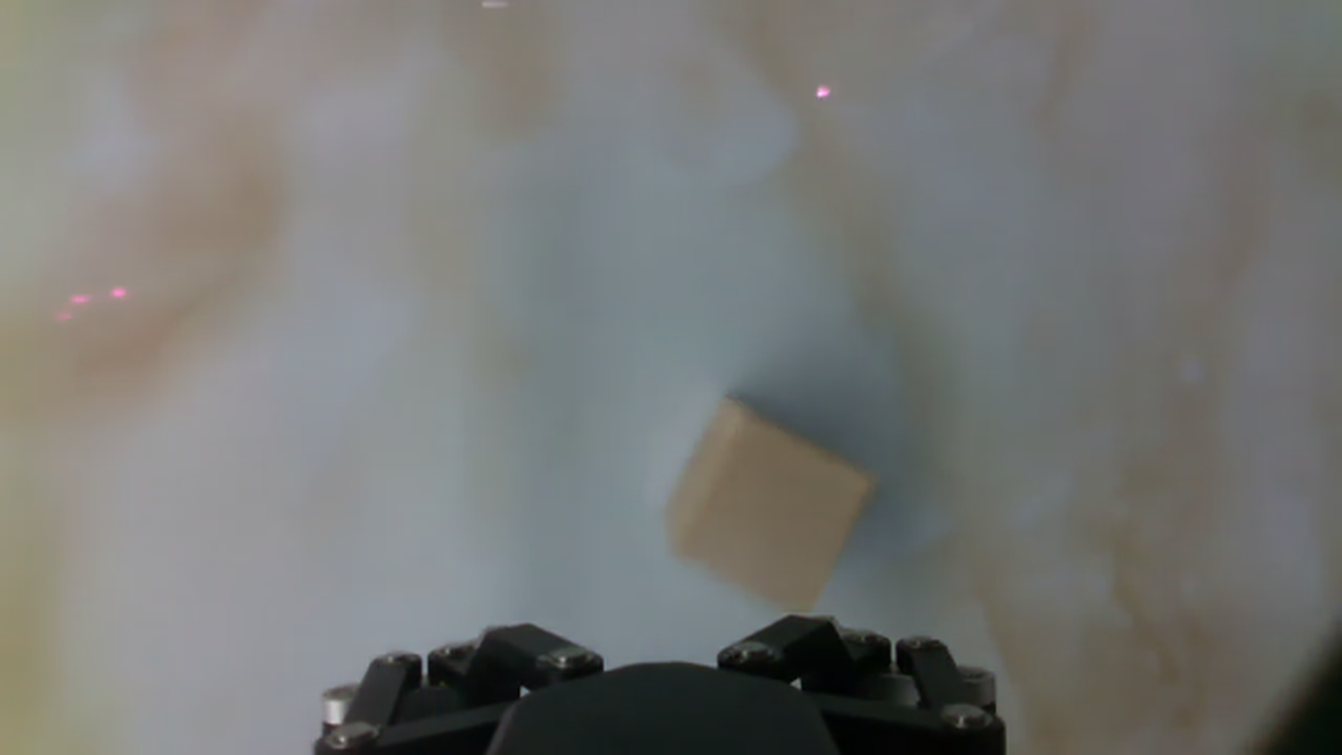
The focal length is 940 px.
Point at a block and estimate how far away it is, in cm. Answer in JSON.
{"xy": [770, 493], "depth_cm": 35.0}
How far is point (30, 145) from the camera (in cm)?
37.3
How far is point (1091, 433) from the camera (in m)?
0.426
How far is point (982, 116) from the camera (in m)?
0.411
